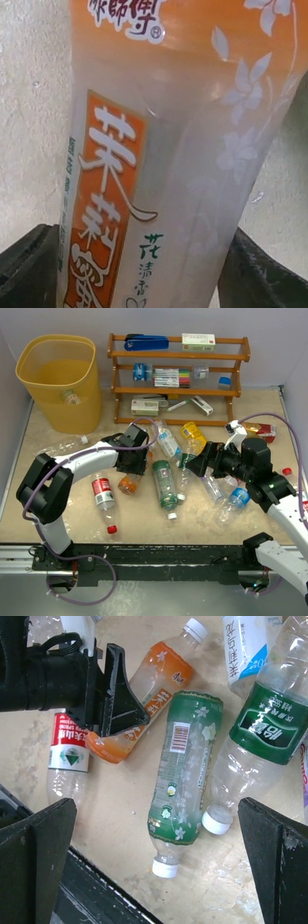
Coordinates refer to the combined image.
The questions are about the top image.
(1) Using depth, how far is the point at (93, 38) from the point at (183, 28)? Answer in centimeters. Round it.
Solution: 2 cm
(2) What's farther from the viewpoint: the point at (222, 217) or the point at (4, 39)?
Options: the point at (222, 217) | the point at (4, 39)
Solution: the point at (4, 39)
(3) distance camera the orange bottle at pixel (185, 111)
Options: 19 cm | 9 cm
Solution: 9 cm
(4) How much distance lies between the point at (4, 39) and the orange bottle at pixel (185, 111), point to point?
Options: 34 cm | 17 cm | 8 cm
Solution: 8 cm
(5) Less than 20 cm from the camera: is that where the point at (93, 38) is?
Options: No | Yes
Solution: Yes
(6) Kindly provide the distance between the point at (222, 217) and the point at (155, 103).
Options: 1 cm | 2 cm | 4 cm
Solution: 4 cm
